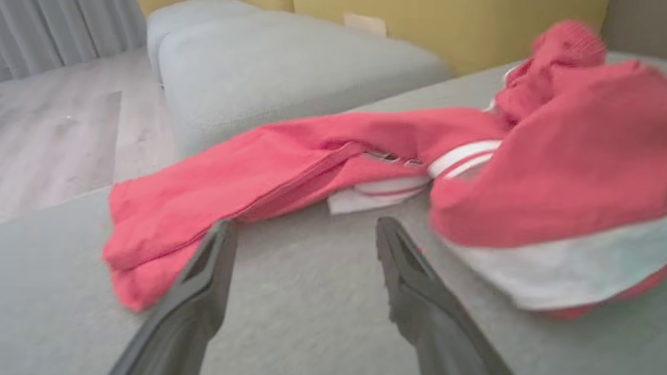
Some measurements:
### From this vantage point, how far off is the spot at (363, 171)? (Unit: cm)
Maybe 26.7 cm.

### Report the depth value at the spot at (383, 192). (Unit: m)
It's 0.291 m away.

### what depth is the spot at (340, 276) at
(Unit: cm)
About 23.5 cm from the camera.

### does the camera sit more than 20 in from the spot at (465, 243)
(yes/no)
no

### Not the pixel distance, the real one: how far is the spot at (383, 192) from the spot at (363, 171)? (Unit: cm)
It comes to 3.3 cm.

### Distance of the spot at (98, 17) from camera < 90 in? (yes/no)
no

